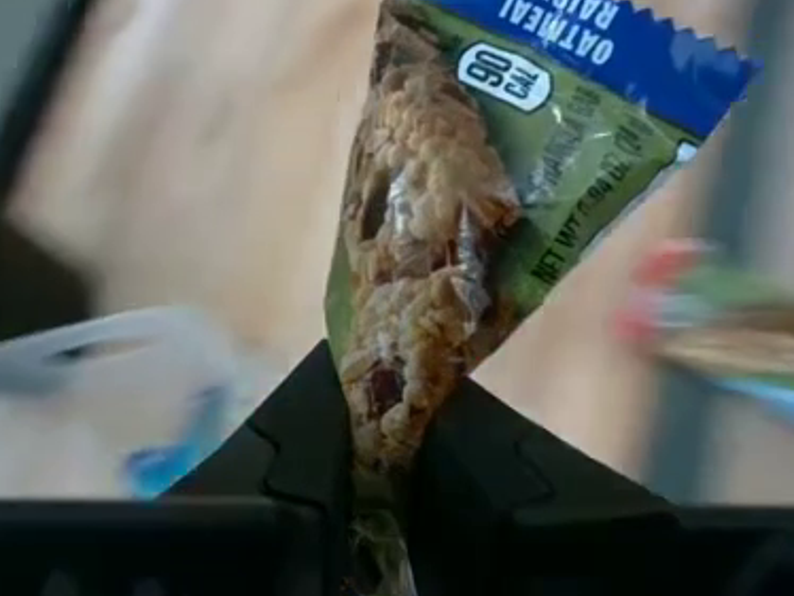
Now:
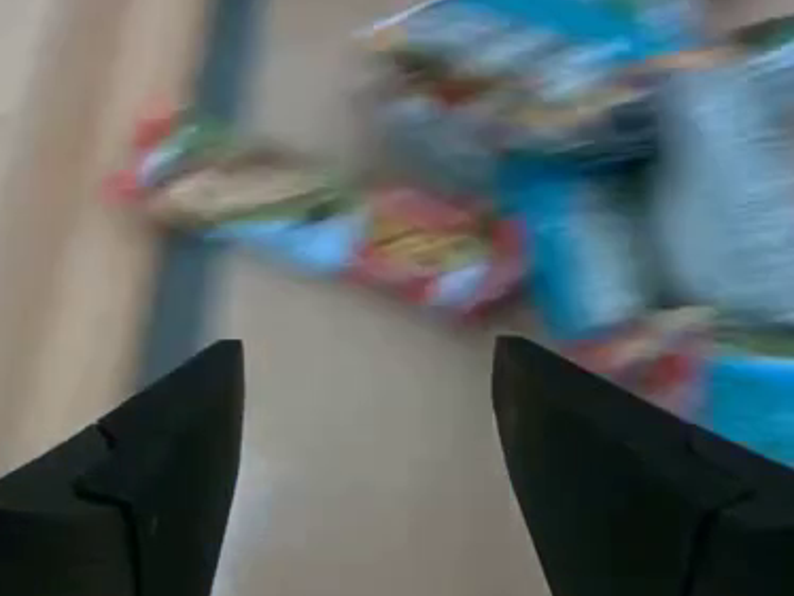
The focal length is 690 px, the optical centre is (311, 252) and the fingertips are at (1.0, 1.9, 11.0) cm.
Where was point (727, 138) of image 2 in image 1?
out of view
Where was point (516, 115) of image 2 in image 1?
out of view
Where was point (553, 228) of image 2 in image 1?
out of view
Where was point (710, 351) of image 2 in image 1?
out of view
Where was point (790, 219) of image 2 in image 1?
out of view
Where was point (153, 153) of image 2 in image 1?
[660, 293]
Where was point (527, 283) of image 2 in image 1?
out of view
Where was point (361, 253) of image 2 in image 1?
out of view
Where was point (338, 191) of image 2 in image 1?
out of view
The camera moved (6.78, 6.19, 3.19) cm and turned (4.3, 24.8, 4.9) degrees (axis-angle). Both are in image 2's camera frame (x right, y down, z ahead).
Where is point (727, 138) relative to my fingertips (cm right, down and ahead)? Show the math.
Same point in image 1: out of view, so can't triangulate
Depth: about 16.9 cm
Right of the camera = (x - centre x) * depth / focal length = (727 - 311) * 16.9 / 690 = 10.2 cm
Down from the camera = (y - centre y) * depth / focal length = (138 - 252) * 16.9 / 690 = -2.8 cm
Offset = (right, down, depth) - fingertips = (10.2, -2.8, 16.9) - (1.0, 1.9, 11.0) = (9.2, -4.7, 5.9) cm
Would the fingertips close on that exact spot? no
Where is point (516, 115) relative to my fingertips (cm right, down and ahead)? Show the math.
Same point in image 1: out of view, so can't triangulate
Depth: about 18.4 cm
Right of the camera = (x - centre x) * depth / focal length = (516 - 311) * 18.4 / 690 = 5.5 cm
Down from the camera = (y - centre y) * depth / focal length = (115 - 252) * 18.4 / 690 = -3.7 cm
Offset = (right, down, depth) - fingertips = (5.5, -3.7, 18.4) - (1.0, 1.9, 11.0) = (4.5, -5.6, 7.4) cm
Would the fingertips close on that exact spot? no
